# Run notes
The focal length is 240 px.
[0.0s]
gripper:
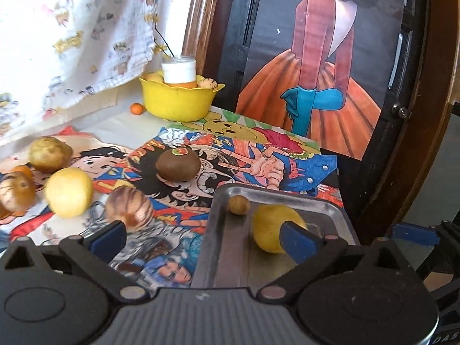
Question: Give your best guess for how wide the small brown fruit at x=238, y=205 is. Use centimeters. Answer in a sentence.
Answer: The physical width of the small brown fruit at x=238, y=205 comes out to 3.0 centimetres.

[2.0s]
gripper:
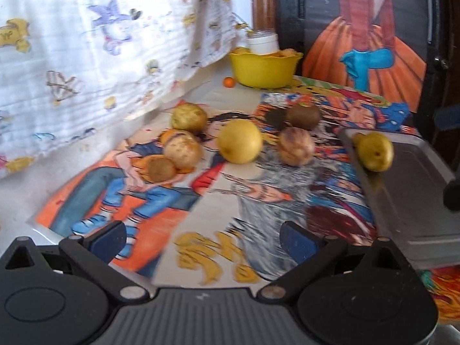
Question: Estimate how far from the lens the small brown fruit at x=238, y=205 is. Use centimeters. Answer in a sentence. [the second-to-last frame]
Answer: The depth at the small brown fruit at x=238, y=205 is 30.5 centimetres.

